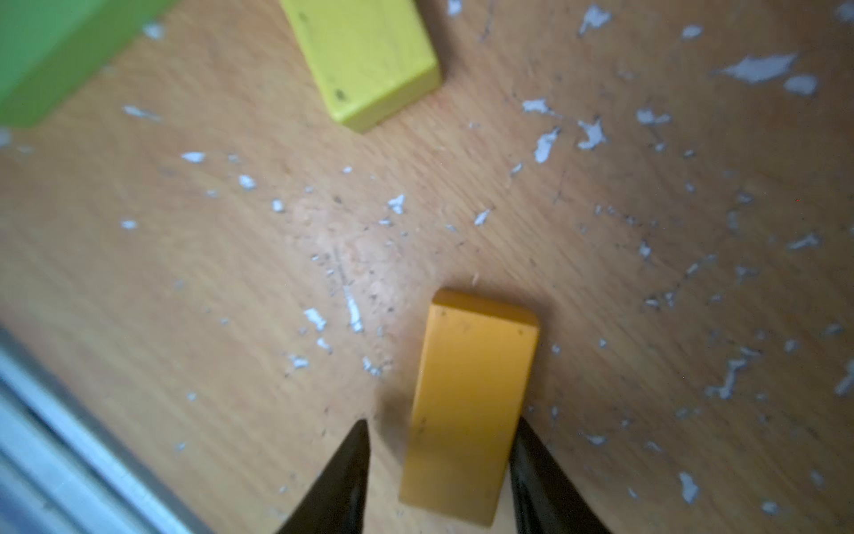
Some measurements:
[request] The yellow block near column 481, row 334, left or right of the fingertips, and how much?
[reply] 0.013 meters to the right
